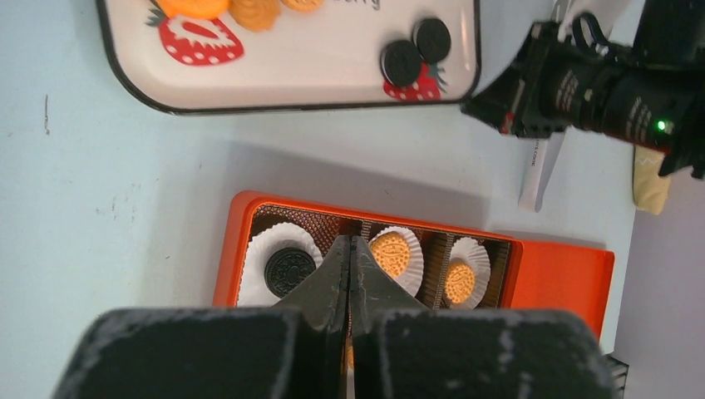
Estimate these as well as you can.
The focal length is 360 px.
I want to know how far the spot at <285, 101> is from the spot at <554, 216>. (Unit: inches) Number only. 17.2
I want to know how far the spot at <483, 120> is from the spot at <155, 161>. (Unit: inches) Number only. 12.2
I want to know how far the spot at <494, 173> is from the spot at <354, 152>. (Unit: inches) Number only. 8.1
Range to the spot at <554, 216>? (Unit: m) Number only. 0.531
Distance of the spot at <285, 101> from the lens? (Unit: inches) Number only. 12.1
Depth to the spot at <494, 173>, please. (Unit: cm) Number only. 45.2
